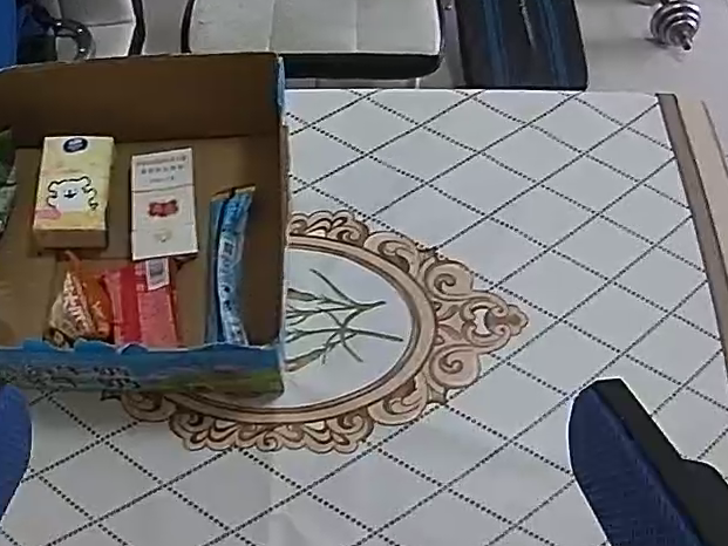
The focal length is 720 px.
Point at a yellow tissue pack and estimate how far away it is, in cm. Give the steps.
Location: (74, 195)
Edge pixels: (68, 249), (78, 135)
Size in pixels = sqrt((78 - 68)**2 + (249 - 135)**2) = 114 px
Real size ~ 10.1 cm
Distance from the camera = focal length * real size / size in pixels = 720 * 10.1 / 114 = 63.8 cm
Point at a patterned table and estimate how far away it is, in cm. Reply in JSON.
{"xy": [478, 212], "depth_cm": 62.4}
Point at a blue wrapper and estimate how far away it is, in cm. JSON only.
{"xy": [231, 265], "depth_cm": 57.0}
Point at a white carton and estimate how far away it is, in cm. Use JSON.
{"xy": [164, 200], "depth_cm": 61.7}
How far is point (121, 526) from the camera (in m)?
0.489
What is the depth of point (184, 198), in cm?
61.8
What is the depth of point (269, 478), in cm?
50.8
